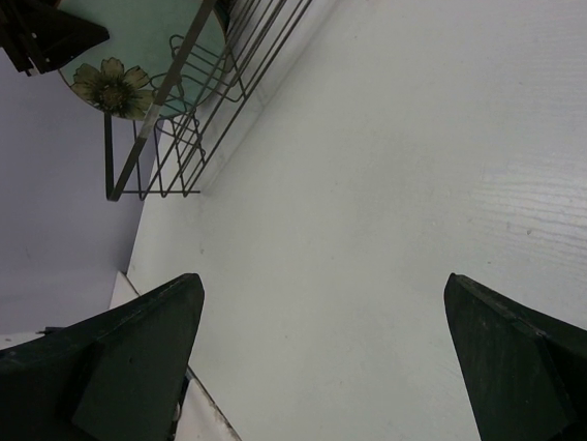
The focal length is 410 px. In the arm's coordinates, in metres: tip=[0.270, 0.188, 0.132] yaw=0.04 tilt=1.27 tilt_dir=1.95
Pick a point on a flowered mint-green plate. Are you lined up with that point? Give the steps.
Flowered mint-green plate: at (142, 11)
Going straight down, the gripper lands at: (491, 301)
Offset right in the image: about -0.298 m
Offset up in the image: about 0.332 m
Image right, in the arm's axes = (cos(yaw), sin(yaw)) = (cos(0.04), sin(0.04)) = (0.999, 0.040)
Image up, in the arm's axes = (-sin(yaw), cos(yaw)) = (-0.040, 0.999)
Move = offset right * image right + offset up * image up = -0.298 * (0.999, 0.040) + 0.332 * (-0.040, 0.999) = (-0.311, 0.320) m
Goal = tip + move = (0.270, 0.188) + (-0.311, 0.320) = (-0.041, 0.508) m
Distance to move = sqrt((-0.311)^2 + 0.320^2) = 0.446 m
Lined up (within 0.02 m)? 0.446 >= 0.02, so no
